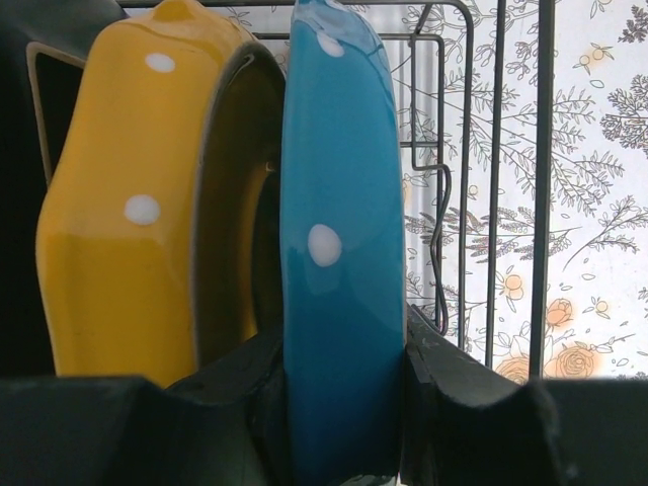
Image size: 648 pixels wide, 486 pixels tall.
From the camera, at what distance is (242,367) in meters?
0.084

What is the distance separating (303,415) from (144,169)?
6.1cm

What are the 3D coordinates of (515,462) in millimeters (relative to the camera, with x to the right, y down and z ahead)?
(18, 21, 40)

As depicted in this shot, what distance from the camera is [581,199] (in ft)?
0.883

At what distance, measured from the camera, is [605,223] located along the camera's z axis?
270 millimetres

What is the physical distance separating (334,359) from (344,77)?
6.0 centimetres

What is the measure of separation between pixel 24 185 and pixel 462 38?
0.243 meters

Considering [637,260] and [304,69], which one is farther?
[637,260]

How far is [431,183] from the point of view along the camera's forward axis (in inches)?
10.76

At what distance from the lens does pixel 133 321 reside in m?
0.094

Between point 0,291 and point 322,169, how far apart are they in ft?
0.271

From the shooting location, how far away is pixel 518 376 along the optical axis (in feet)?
0.946

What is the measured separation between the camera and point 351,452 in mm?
91

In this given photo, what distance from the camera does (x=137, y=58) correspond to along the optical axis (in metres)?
0.102

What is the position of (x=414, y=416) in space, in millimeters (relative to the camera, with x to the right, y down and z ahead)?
(18, 34, 82)

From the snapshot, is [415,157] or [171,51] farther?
[415,157]

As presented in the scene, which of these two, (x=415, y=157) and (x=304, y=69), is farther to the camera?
(x=415, y=157)

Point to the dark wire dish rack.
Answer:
(496, 152)
